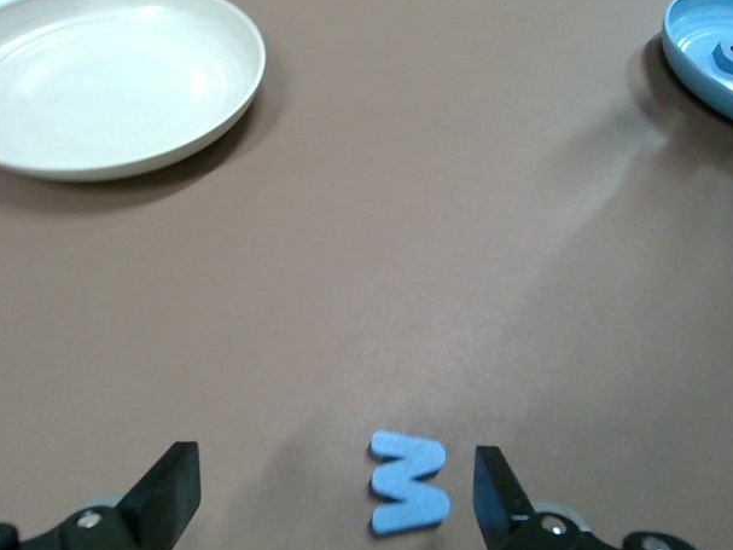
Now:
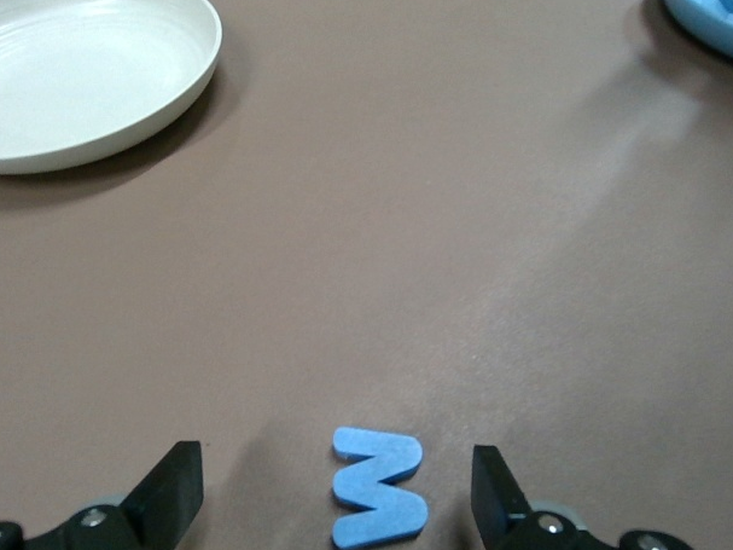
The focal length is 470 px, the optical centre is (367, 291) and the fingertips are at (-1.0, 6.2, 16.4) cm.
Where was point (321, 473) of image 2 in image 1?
[359, 470]
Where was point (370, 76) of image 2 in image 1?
[397, 104]
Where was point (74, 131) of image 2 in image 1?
[126, 141]
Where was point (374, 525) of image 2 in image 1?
[406, 514]
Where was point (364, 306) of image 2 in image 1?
[392, 323]
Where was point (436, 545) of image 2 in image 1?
[454, 534]
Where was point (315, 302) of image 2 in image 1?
[349, 318]
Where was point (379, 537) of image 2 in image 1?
[410, 524]
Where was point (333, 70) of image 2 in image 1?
[364, 95]
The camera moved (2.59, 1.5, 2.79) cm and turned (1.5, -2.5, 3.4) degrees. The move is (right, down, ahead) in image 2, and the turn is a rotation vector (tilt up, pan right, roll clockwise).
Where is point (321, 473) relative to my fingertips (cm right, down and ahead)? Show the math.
Match in image 1: (359, 470)
Lens distortion: small
Without the rotation = (359, 470) rotated by (-1.5, 2.5, -3.4) degrees = (391, 484)
Parallax in x = 391 - 321 = 70 px
Pixels from centre = 391 - 367 = 24 px
Depth = (focal length × move right - pixels from centre × move ahead) / parallax = (470 × 2.59 - 24 × 2.79) / 70 = (1217.3 - 66.96) / 70 = 1150.34 / 70 = 16.4 cm
Right of the camera = (x - centre x) × depth / focal length = (321 - 367) × 16.4 / 470 = -1.6 cm
Down from the camera = (y - centre y) × depth / focal length = (473 - 291) × 16.4 / 470 = 6.4 cm
Offset = (right, down, depth) - fingertips = (-1.6, 6.4, 16.4) - (-1.0, 6.2, 16.4) = (-0.6, 0.2, 0.0) cm
Between the fingers? yes
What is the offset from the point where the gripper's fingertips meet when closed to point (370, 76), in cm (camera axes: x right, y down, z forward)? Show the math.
Match in image 1: (397, 104)
Lens distortion: small
Without the rotation = (397, 104) rotated by (-1.5, 2.5, -3.4) degrees = (407, 115)
Parallax in y = 115 - 76 = 39 px
Pixels from centre = 115 - 291 = -176 px
Depth = (focal length × move down - pixels from centre × move ahead) / parallax = (470 × 1.5 - (-176) × 2.79) / 39 = (705 - (-491.04)) / 39 = 1196.04 / 39 = 30.7 cm
Right of the camera = (x - centre x) × depth / focal length = (370 - 367) × 30.7 / 470 = 0.2 cm
Down from the camera = (y - centre y) × depth / focal length = (76 - 291) × 30.7 / 470 = -14.0 cm
Offset = (right, down, depth) - fingertips = (0.2, -14.0, 30.7) - (-1.0, 6.2, 16.4) = (1.2, -20.2, 14.3) cm
Between the fingers? no
